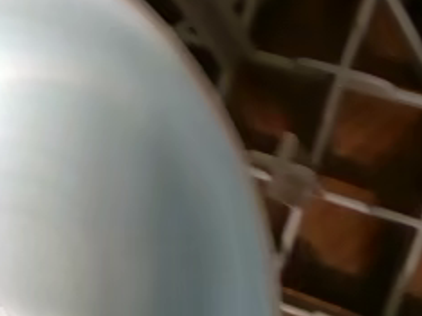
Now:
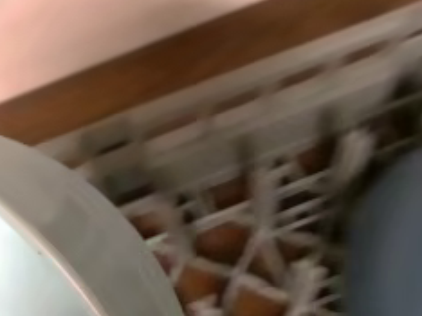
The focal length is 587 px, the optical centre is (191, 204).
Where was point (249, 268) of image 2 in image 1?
[362, 56]
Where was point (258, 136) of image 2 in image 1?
out of view
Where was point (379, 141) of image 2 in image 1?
out of view
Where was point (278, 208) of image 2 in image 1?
out of view
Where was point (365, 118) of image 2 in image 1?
out of view
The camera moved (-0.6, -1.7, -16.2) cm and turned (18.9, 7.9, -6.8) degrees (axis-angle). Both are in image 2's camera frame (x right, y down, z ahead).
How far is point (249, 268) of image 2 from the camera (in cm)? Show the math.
Same point in image 1: (362, 56)
Lens distortion: small
With the camera's turn undone = (362, 56) rotated by (-18.9, -7.9, 6.8) degrees = (278, 269)
Parallax in x = 278 - 249 = 29 px
Pixels from centre = 278 - 191 = 87 px
Depth = (focal length × move right - pixels from centre × move ahead) / parallax = (587 × (-0.6) - 87 × (-16.2)) / 29 = (-352.2 - (-1409.4)) / 29 = 1057.2 / 29 = 36.5 cm
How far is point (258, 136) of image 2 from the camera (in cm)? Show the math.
Same point in image 1: out of view, so can't triangulate
Depth ≈ 35.9 cm
